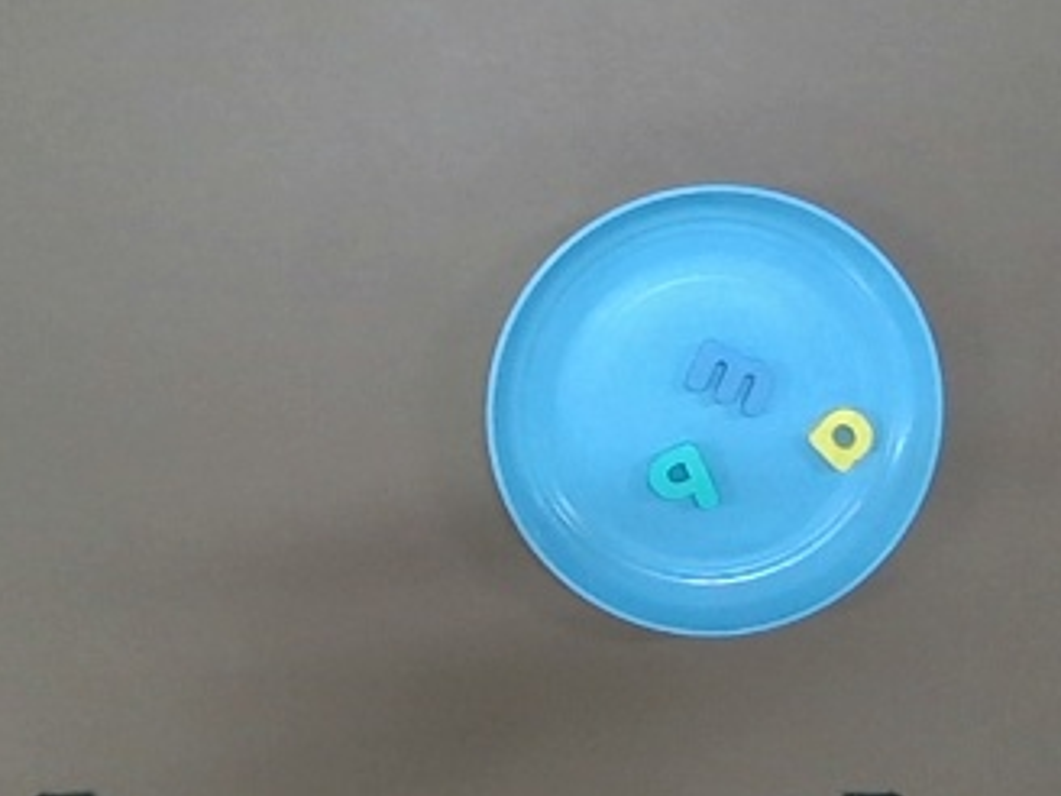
the blue plate at (706,357) span across (centimetres)	19.5
